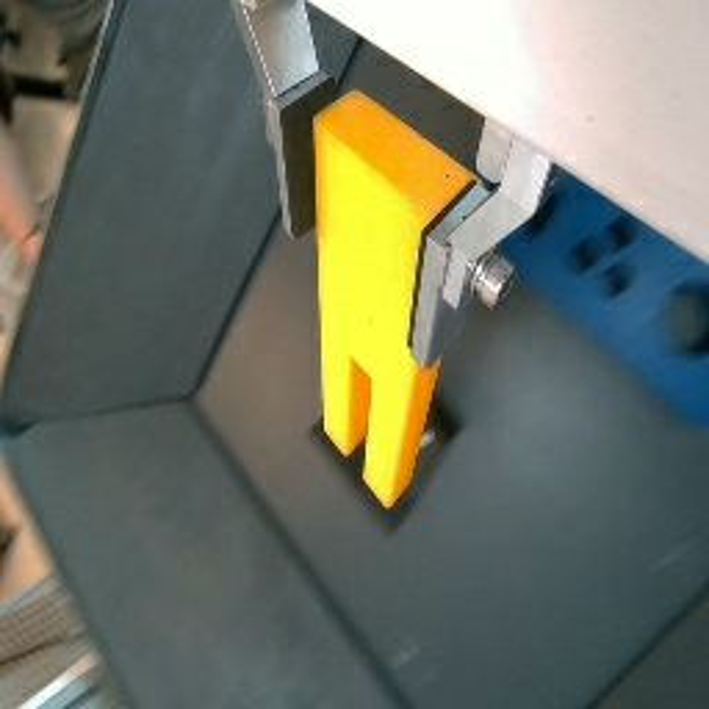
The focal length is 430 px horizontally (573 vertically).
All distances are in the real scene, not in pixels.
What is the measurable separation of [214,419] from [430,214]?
50.7cm

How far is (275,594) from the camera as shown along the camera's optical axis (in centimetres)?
50.0

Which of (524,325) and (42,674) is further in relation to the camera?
(42,674)

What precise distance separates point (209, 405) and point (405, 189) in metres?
0.505

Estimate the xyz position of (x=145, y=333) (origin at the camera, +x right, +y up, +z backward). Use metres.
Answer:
(-0.253, 0.020, -0.541)

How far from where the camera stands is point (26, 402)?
0.549m

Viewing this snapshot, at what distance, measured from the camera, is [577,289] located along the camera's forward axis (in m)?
0.340

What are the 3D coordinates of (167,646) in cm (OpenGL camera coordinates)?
(-19.6, -24.1, -47.0)

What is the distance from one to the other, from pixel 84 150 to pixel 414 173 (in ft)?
1.515

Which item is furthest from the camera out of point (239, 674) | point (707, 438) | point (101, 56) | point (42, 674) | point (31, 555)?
point (31, 555)

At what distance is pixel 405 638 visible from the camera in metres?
0.469

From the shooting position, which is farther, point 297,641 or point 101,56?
point 297,641

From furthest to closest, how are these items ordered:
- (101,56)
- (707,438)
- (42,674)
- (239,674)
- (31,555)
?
(31,555) → (42,674) → (239,674) → (101,56) → (707,438)

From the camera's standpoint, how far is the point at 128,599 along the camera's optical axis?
48.6cm

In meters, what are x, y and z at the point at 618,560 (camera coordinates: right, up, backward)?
(0.240, -0.137, -0.377)

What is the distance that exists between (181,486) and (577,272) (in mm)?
472

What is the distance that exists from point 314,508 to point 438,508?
5.92 inches

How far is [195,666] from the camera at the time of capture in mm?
465

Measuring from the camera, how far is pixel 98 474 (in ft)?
1.769

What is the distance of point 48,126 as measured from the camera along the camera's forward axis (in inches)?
73.36

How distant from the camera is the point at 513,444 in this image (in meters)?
0.413

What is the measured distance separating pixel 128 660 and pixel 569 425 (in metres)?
0.487

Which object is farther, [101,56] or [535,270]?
[101,56]
